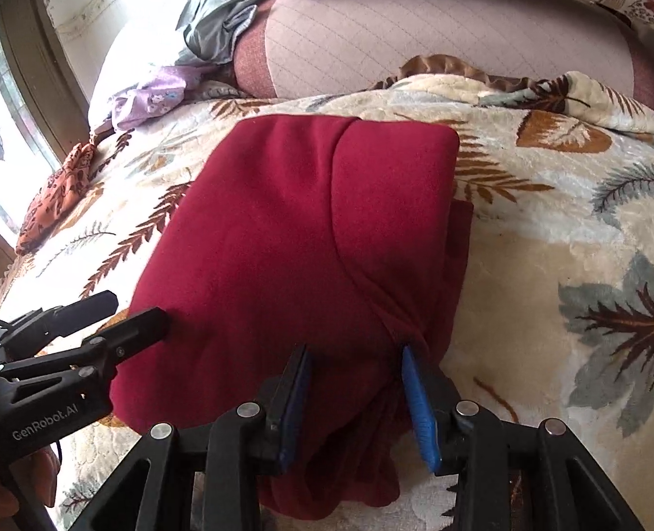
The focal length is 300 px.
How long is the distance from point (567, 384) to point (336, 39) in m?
0.51

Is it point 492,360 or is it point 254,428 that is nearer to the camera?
point 254,428

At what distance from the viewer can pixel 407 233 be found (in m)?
0.14

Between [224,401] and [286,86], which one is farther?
[286,86]

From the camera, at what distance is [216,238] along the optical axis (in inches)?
6.60

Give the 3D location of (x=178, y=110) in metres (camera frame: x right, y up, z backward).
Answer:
(-0.293, 0.301, -0.473)

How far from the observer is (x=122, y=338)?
11.7 cm

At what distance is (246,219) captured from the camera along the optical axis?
0.17m

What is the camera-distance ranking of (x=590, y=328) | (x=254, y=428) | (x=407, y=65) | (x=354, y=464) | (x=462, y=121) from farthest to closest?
(x=407, y=65)
(x=462, y=121)
(x=590, y=328)
(x=354, y=464)
(x=254, y=428)

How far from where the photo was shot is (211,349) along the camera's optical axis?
13.7 cm

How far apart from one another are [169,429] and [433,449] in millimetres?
72

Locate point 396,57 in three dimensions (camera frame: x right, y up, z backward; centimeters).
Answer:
(9.7, 31.7, -36.2)

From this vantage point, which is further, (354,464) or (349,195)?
(349,195)

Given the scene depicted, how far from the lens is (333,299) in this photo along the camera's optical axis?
0.13m

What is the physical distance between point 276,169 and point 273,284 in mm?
92

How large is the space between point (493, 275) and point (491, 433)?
0.454 ft

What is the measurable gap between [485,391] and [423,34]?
0.46 metres

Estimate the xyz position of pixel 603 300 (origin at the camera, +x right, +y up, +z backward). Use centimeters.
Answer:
(19.0, -2.2, -13.8)

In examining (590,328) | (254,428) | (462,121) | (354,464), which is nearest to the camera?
(254,428)

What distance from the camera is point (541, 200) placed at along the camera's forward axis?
19.8cm

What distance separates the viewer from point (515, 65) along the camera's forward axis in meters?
0.30

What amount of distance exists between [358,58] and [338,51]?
0.03m

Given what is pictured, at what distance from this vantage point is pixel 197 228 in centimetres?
17.9
